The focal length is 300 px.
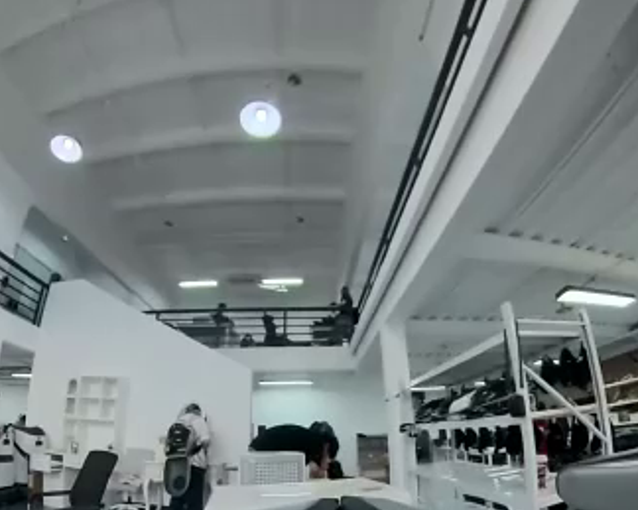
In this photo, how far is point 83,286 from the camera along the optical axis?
174.71 inches

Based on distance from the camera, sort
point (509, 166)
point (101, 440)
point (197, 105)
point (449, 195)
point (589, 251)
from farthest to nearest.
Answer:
1. point (197, 105)
2. point (101, 440)
3. point (589, 251)
4. point (449, 195)
5. point (509, 166)

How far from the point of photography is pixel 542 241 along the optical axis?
2.354 metres

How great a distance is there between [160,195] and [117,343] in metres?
3.514

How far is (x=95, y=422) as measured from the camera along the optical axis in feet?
10.791

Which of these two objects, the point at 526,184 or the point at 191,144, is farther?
the point at 191,144

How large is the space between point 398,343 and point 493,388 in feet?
5.808

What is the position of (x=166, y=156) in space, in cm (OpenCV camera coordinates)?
(-290.2, -200.7, 565.4)

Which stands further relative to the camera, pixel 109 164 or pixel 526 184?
pixel 109 164

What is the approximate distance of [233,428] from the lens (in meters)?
3.499

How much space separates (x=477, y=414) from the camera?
1.468m

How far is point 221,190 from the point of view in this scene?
6411mm

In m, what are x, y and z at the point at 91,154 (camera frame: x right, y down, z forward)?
(-4.384, -2.212, 5.300)

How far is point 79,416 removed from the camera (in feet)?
10.759

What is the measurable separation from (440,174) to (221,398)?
3759 mm

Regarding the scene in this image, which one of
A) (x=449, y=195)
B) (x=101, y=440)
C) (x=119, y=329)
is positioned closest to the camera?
(x=449, y=195)

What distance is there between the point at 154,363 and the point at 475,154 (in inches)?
176.80

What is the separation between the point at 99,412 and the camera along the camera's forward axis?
3361mm

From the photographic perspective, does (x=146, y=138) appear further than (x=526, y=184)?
Yes

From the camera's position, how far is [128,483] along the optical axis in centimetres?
280.5

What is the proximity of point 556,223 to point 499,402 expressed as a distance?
169.4cm

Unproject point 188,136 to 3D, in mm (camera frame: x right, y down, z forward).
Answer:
(-2359, -2242, 5416)

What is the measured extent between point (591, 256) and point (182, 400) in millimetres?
5232
